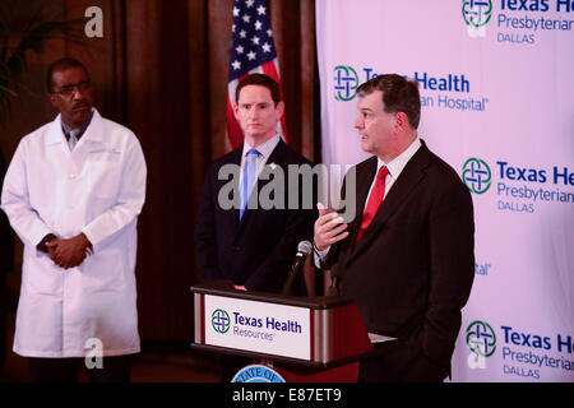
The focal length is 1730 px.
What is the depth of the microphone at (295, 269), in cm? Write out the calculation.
Edge pixels: (307, 240), (288, 294)
Actual size parallel to the image plane ≈ 17.0 cm
Size in pixels = √((307 − 288)² + (294 − 240)²) = 57 px
Distance from the camera = focal length × actual size ÷ size in pixels = 1730 × 17.0 ÷ 57 = 516.0 cm
